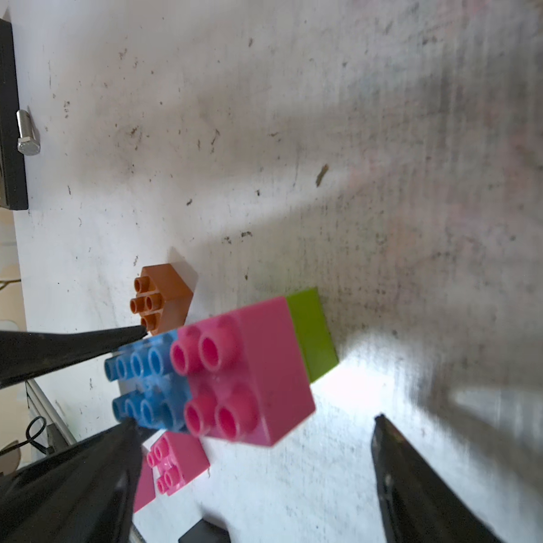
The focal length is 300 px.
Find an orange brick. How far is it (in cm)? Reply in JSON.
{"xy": [162, 300], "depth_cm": 17.7}
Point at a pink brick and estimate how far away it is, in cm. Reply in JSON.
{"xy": [237, 355], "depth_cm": 8.1}
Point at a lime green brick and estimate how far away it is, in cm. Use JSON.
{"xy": [304, 302], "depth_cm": 11.8}
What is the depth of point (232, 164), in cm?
14.8
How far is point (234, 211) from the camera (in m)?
0.15
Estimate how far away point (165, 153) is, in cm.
18.5
